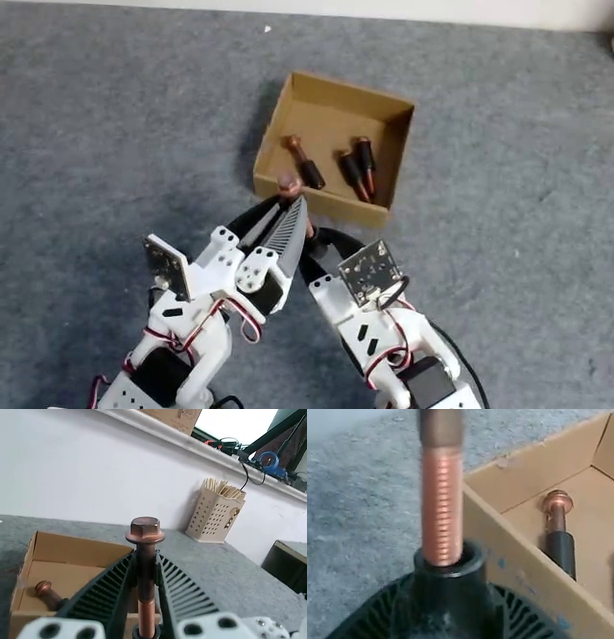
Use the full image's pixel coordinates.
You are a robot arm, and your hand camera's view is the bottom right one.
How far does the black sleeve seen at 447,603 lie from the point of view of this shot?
roughly 102 millimetres
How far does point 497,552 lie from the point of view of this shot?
roughly 224 millimetres
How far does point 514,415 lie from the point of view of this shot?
roughly 386 millimetres
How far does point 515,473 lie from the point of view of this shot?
roughly 270 millimetres
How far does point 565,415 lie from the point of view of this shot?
roughly 396 millimetres
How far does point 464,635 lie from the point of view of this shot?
roughly 108 millimetres
